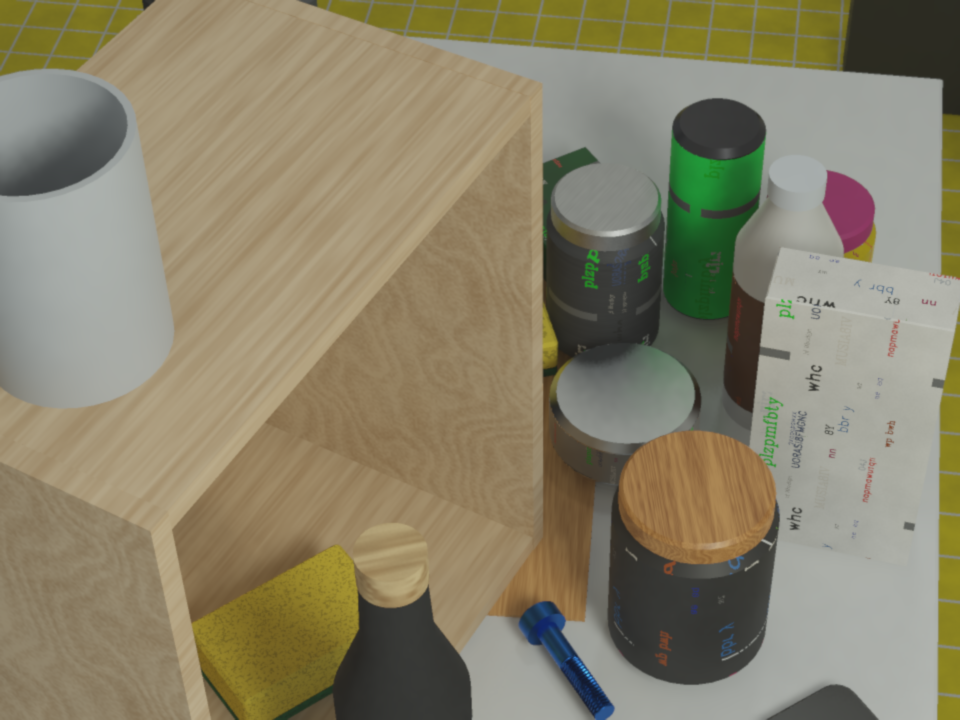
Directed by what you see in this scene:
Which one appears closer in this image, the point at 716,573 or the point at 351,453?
the point at 716,573

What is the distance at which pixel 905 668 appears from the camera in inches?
41.37

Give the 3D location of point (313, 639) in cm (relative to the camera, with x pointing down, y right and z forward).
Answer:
(13.9, -8.3, 101.7)

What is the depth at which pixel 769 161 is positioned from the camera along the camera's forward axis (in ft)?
4.368

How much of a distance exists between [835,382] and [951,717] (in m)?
1.015

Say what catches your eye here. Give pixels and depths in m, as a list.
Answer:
- can (618, 406): 1.133 m
- sponge (281, 639): 1.018 m

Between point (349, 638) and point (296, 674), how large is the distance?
0.033m

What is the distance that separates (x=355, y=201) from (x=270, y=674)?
27.9 cm

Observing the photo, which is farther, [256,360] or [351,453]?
[351,453]

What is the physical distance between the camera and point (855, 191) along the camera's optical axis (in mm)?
1162

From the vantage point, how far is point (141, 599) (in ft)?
2.484

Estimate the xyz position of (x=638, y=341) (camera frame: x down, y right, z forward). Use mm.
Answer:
(-11, 92, 1191)

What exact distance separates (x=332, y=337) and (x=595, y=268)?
370 mm

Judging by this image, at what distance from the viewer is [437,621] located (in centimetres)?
106.3

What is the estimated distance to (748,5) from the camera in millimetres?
2726

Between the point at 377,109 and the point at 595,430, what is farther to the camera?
the point at 595,430

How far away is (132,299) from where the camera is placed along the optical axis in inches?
29.20

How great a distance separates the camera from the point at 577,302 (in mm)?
1166
